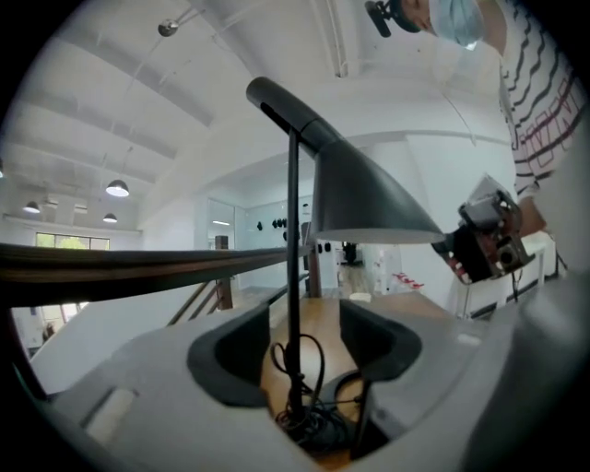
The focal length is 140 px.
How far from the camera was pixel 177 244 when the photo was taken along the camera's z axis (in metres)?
2.808

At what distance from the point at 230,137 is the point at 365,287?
4600mm

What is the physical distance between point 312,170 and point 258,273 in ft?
11.486

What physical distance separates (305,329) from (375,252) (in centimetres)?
303.4

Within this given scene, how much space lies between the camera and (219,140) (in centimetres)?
229.8

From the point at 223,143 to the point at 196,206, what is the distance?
5.256 ft

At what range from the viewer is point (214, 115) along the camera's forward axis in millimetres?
2258

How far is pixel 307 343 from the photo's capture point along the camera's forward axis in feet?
1.326

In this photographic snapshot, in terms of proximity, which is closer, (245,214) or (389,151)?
(389,151)

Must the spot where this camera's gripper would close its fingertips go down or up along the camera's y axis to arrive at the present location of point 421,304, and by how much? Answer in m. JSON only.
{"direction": "down", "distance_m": 0.277}

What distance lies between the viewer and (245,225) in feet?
14.219

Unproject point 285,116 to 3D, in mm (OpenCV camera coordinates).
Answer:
(-23, -162, 157)

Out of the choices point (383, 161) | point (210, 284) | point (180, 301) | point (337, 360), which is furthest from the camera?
point (383, 161)

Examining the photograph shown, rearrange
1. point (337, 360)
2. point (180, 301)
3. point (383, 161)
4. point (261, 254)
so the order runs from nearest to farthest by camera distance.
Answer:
point (337, 360) → point (261, 254) → point (180, 301) → point (383, 161)

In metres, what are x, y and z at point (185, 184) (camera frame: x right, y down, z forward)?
(-2.661, -1.135, 2.546)

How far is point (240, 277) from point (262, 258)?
12.853 feet

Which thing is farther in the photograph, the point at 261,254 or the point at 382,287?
the point at 382,287

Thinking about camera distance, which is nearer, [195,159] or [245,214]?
[195,159]

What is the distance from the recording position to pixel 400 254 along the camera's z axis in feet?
7.324

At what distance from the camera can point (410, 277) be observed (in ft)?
5.820

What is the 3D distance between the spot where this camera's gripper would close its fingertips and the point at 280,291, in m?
0.767

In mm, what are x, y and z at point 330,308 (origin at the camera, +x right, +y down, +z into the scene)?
(141, 369, 637)

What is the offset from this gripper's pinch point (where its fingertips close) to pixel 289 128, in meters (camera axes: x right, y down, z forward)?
(-0.026, -0.199, 0.055)

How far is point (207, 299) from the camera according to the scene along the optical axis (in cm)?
171.0

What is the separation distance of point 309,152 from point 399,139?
7.103ft

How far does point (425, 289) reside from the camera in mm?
1320

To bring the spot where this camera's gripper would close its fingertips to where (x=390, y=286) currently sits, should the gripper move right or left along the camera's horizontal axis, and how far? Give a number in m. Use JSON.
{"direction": "right", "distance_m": 1.512}
